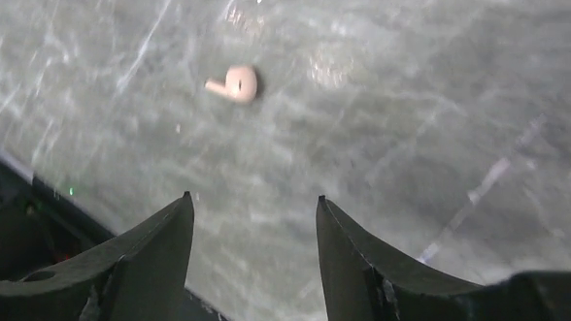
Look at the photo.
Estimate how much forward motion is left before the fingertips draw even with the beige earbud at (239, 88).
roughly 62 mm
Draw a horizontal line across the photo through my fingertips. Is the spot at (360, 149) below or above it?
above
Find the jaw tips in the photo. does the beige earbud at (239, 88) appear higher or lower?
higher
